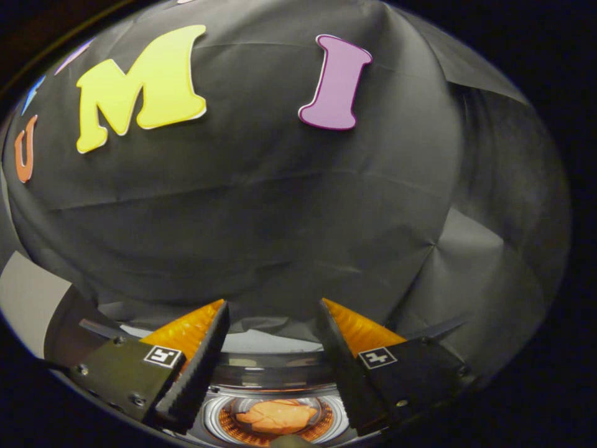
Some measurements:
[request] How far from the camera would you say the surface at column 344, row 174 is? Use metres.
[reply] 0.477
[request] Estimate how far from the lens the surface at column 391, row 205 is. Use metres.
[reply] 0.486
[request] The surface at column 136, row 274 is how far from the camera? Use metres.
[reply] 0.498
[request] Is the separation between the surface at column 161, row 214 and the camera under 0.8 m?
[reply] yes
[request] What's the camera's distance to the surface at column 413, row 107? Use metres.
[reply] 0.331
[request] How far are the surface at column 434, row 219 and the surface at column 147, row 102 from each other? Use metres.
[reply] 0.722
